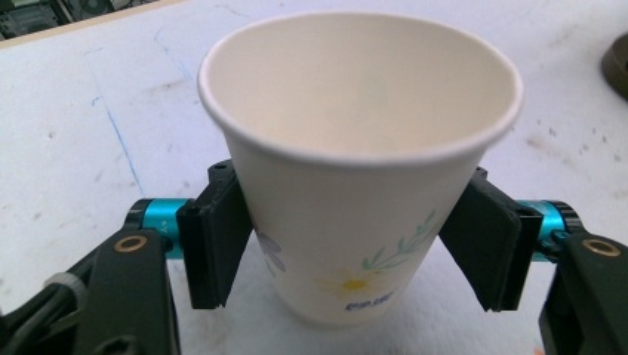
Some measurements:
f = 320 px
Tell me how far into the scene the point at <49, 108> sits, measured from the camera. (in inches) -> Roughly 8.0 inches.
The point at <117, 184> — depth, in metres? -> Roughly 0.162 metres.
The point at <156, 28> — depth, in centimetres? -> Roughly 26.9 centimetres.
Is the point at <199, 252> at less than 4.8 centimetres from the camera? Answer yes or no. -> No.
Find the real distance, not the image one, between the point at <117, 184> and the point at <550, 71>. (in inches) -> Roughly 10.7 inches.
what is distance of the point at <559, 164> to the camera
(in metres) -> Roughly 0.162 metres.
